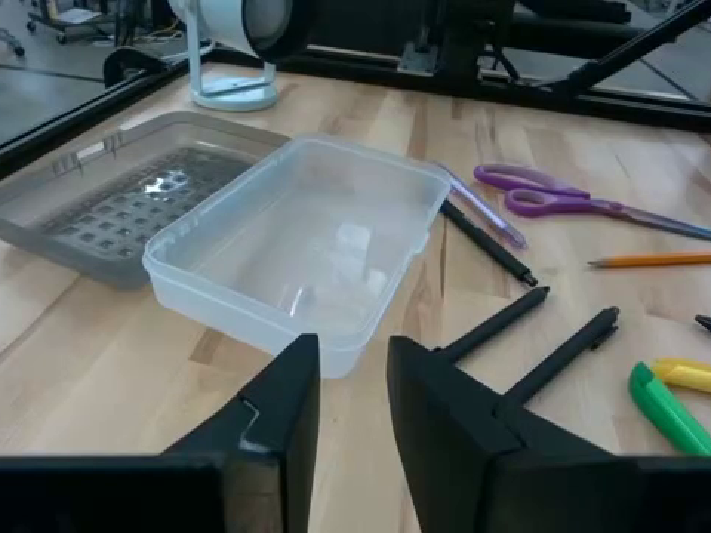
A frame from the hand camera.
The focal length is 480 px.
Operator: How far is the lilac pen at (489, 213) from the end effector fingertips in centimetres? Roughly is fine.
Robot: 32
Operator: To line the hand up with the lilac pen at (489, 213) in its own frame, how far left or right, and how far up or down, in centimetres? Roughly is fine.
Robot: right 13; down 3
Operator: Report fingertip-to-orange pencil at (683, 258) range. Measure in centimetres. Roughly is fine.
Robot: 37
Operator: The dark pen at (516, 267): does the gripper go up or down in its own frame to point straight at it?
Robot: down
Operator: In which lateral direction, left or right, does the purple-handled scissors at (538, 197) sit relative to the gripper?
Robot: right
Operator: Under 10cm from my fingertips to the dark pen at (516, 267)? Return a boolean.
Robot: False
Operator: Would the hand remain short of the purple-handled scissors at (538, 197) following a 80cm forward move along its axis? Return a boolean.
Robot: False
